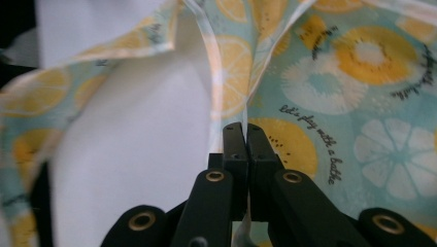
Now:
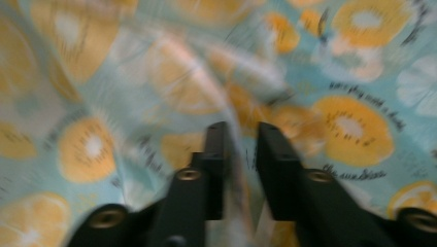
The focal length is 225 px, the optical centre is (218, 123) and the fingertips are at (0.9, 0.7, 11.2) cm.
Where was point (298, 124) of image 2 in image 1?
out of view
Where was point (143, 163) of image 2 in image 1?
[401, 109]
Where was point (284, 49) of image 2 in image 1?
out of view
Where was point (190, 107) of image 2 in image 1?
out of view
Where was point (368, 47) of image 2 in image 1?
out of view
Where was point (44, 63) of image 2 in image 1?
out of view
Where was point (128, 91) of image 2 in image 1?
[396, 15]
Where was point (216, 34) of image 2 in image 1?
out of view
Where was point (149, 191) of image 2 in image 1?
[423, 141]
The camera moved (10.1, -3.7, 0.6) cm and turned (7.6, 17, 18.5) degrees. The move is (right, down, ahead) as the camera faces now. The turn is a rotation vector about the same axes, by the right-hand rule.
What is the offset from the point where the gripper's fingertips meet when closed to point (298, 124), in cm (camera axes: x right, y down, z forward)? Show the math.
In image 1: out of view, so can't triangulate
Depth by eye ~ 14.2 cm
Right of the camera = (x - centre x) * depth / focal length = (298 - 218) * 14.2 / 225 = 5.0 cm
Down from the camera = (y - centre y) * depth / focal length = (124 - 123) * 14.2 / 225 = 0.1 cm
Offset = (right, down, depth) - fingertips = (5.0, 0.1, 14.2) - (0.9, 0.7, 11.2) = (4.1, -0.6, 3.0) cm
Between the fingers? no
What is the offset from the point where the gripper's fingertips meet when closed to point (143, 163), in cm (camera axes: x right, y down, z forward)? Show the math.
In image 1: (401, 109)
Lens distortion: small
With the camera's turn undone = (401, 109) rotated by (-7.6, -17, -18.5) degrees = (302, 100)
Shift in x = 302 - 143 = 159 px
Pixels from centre = 302 - 218 = 84 px
Depth = (focal length * move right - pixels from centre * move ahead) / shift = (225 * 10.1 - 84 * 0.6) / 159 = (2272.5 - 50.4) / 159 = 2222.1 / 159 = 14.0 cm
Right of the camera = (x - centre x) * depth / focal length = (143 - 218) * 14.0 / 225 = -4.7 cm
Down from the camera = (y - centre y) * depth / focal length = (163 - 123) * 14.0 / 225 = 2.5 cm
Offset = (right, down, depth) - fingertips = (-4.7, 2.5, 14.0) - (0.9, 0.7, 11.2) = (-5.6, 1.8, 2.8) cm
Between the fingers? no
